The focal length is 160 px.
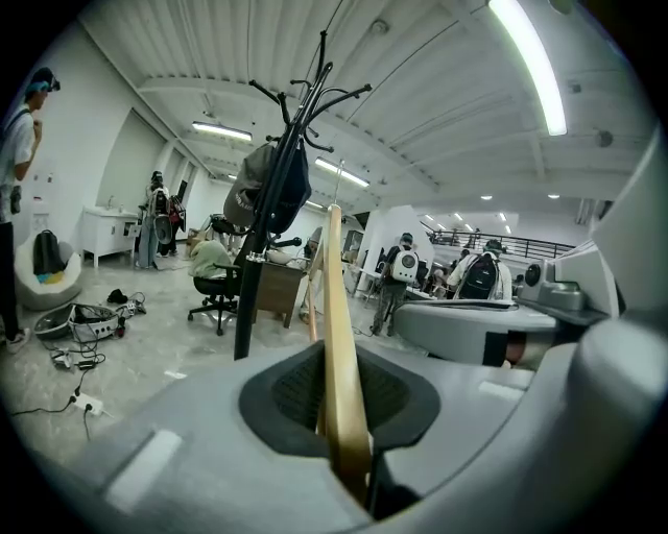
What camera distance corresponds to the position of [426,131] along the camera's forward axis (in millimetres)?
1565

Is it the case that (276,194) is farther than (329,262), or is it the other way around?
(276,194)

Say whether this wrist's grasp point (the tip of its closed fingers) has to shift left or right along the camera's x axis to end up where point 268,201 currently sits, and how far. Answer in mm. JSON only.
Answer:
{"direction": "left", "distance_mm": 183}

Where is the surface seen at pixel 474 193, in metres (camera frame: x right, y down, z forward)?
(2.775, -1.436, 2.348)

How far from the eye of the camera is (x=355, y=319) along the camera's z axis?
2792mm

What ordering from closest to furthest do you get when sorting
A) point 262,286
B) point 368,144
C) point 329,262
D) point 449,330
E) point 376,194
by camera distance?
point 449,330 < point 329,262 < point 262,286 < point 368,144 < point 376,194

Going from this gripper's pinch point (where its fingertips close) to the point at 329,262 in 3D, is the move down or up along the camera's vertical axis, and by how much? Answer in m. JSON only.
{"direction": "up", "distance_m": 0.056}

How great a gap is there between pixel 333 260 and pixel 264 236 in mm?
333

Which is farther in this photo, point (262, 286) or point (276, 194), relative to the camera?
point (262, 286)

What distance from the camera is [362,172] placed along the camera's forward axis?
323.4cm

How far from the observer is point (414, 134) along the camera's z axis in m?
1.690

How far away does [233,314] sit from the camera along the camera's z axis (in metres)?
1.722

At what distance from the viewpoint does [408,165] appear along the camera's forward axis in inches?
92.44

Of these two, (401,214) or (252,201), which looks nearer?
(252,201)

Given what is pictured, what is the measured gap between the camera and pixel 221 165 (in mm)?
3829

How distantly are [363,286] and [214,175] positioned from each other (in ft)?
20.804

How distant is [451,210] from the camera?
3317 millimetres

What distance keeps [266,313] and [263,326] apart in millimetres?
342

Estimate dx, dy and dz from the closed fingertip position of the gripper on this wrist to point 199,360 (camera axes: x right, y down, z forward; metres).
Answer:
(-1.068, 0.696, 0.797)

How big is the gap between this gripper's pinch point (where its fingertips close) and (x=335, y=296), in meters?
0.032

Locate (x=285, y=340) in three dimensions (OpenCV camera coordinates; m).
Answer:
(-0.530, 0.816, 1.581)

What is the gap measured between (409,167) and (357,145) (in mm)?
1002

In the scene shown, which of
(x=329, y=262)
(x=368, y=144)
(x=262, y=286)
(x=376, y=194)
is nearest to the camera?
(x=329, y=262)

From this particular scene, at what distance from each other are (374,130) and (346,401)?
2.852 meters

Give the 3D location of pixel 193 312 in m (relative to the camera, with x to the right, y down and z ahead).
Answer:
(-1.507, 0.502, 1.324)

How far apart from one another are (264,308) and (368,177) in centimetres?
345.2

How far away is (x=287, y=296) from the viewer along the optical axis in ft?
5.728
